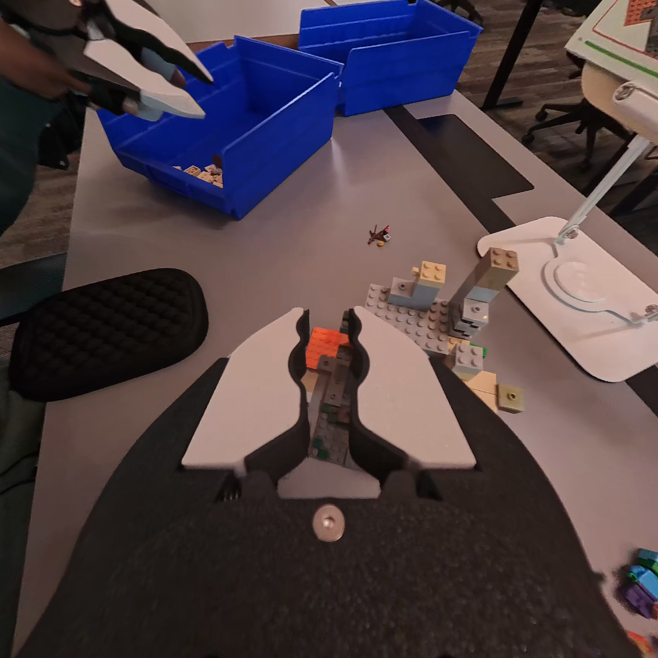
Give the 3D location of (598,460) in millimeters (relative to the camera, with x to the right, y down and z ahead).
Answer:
(248, 121, 254)

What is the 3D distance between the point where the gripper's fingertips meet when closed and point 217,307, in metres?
0.224

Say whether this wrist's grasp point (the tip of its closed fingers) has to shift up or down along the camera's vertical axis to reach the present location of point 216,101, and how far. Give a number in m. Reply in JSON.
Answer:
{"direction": "up", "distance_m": 0.388}

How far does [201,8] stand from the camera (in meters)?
0.655

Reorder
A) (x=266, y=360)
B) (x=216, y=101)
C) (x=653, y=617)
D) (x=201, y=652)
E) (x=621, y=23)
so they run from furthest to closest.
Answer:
(x=216, y=101)
(x=621, y=23)
(x=653, y=617)
(x=266, y=360)
(x=201, y=652)

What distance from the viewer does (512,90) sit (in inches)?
87.79

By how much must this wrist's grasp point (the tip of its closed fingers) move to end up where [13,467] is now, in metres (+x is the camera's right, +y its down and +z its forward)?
(-0.263, 0.124, 0.086)

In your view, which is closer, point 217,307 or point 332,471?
point 332,471

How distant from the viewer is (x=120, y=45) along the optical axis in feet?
0.870

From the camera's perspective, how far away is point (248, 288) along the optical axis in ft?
1.113

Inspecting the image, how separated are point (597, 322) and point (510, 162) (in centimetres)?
32.7

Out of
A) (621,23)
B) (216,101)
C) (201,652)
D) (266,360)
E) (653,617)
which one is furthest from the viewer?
(216,101)

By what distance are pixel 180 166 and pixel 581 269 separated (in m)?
0.606

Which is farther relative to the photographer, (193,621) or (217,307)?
(217,307)

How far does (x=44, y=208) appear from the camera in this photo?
143.7 centimetres

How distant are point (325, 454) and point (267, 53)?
2.024 feet

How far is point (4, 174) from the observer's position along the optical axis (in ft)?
0.913

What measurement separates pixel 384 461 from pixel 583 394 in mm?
331

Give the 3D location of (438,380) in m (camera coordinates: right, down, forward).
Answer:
(0.034, 0.016, 0.085)

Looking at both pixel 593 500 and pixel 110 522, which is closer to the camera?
pixel 110 522

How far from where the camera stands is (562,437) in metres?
0.263

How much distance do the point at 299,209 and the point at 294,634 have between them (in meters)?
0.436

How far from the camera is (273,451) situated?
6.7 cm

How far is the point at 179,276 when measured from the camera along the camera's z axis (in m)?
0.321

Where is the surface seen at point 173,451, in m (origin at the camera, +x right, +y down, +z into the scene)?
(-0.037, 0.029, 0.065)

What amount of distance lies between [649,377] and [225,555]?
438 millimetres

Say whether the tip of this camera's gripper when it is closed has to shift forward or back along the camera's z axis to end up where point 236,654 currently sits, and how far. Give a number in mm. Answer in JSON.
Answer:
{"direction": "back", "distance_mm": 107}
